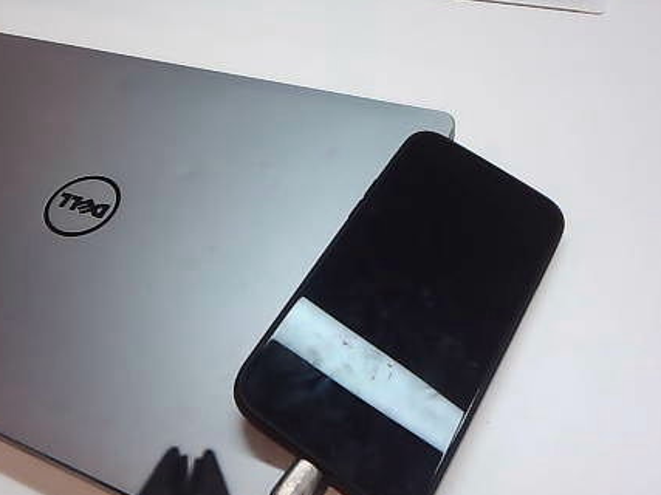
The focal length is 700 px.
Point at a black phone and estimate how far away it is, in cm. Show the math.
Pixel: (406, 310)
Edges: (314, 265), (492, 377)
Span in pixels = sqrt((492 - 314)^2 + (377 - 265)^2) = 210 px
Actual span ≈ 8.0 cm
Depth = focal length * actual span / span in pixels = 700 * 8.0 / 210 = 26.7 cm
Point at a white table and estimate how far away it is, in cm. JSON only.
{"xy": [638, 70], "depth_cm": 38.3}
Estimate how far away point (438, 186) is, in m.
0.316
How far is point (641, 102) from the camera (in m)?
0.367
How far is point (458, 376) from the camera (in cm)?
26.3
